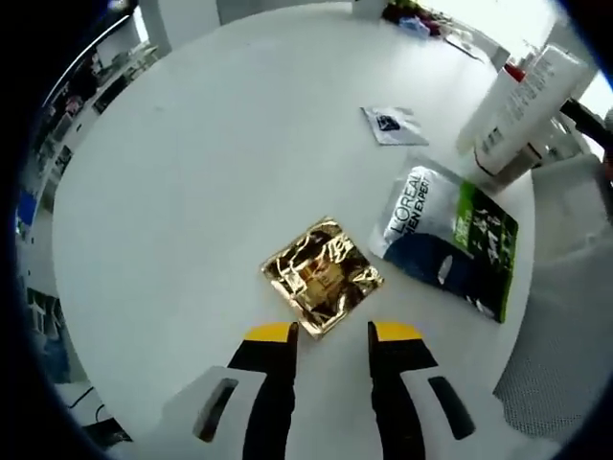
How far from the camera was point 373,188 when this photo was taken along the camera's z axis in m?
0.161

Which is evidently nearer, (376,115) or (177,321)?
(177,321)

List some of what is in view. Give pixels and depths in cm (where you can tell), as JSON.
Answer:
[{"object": "white tube", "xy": [522, 101]}, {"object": "crinkled gold foil sachet", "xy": [323, 277], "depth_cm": 13.8}]

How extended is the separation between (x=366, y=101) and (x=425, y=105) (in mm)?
88

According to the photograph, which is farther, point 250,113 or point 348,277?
point 250,113

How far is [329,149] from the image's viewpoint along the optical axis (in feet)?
0.563

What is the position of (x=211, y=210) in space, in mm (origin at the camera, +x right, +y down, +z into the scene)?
(-96, -21, 150)

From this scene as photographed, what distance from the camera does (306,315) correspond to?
0.129m

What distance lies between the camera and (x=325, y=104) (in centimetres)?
19.3

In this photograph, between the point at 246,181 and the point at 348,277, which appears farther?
the point at 246,181

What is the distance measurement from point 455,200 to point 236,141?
0.220m

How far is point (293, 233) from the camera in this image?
147mm

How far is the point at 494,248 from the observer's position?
0.482 ft

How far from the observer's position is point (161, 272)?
131 mm

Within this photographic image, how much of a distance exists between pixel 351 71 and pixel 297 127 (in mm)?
157

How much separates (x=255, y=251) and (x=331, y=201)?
6.9cm

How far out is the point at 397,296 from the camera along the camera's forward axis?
0.135 meters

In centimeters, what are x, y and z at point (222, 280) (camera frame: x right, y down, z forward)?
(-7.6, 3.3, 13.3)
